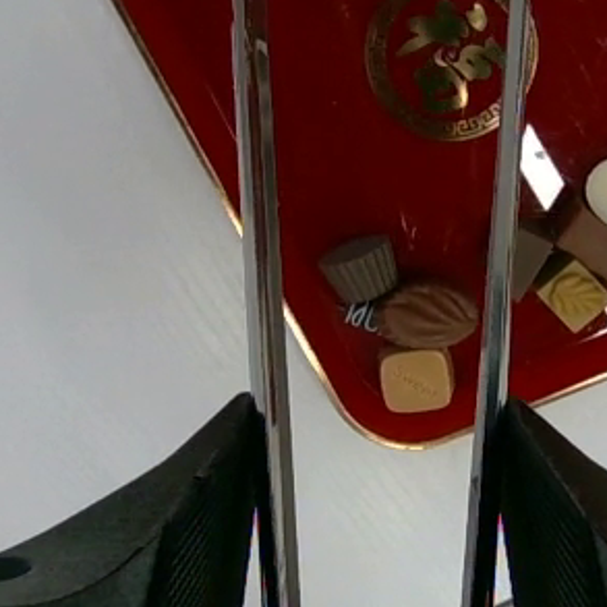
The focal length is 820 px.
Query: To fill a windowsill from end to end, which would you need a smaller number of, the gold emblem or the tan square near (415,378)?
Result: the gold emblem
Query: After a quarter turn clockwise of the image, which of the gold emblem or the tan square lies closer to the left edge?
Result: the tan square
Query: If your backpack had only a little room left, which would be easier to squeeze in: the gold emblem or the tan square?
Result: the tan square
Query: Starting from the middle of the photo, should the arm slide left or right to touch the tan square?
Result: right
